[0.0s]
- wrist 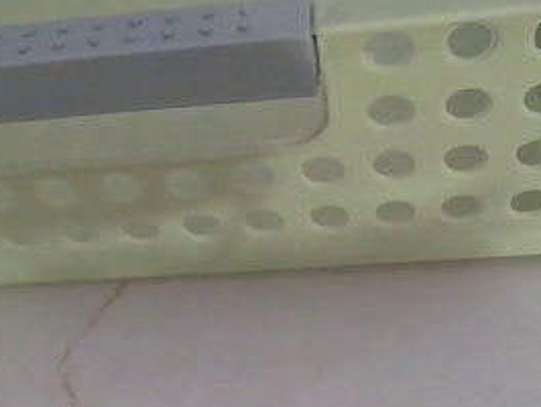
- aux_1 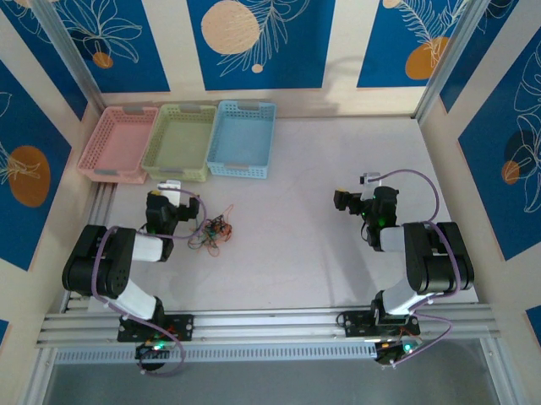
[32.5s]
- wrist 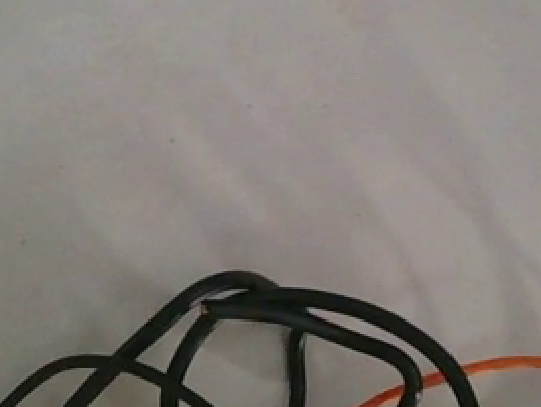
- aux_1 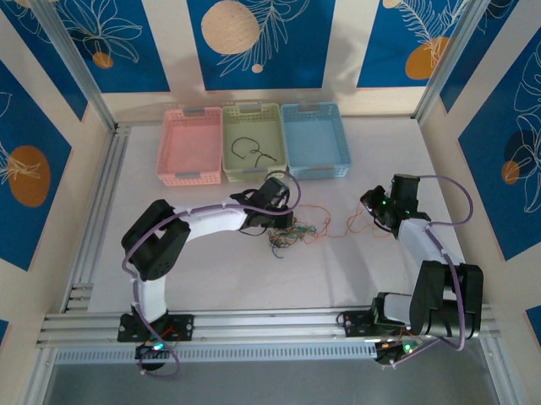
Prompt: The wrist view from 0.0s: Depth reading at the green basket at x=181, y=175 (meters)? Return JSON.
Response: {"value_m": 0.170}

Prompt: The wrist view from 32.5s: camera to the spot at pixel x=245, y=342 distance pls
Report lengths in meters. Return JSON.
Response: {"value_m": 0.132}

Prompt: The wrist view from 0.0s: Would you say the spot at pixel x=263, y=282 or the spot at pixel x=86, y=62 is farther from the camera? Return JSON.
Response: {"value": "spot at pixel x=263, y=282"}

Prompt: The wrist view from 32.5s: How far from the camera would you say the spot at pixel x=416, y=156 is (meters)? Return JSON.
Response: {"value_m": 0.146}

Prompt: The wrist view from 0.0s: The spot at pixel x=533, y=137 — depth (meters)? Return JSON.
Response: {"value_m": 0.158}

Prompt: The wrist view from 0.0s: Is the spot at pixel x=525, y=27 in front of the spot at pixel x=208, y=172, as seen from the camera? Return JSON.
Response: {"value": true}

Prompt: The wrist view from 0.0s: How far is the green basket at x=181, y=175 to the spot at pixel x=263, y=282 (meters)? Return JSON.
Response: {"value_m": 0.042}

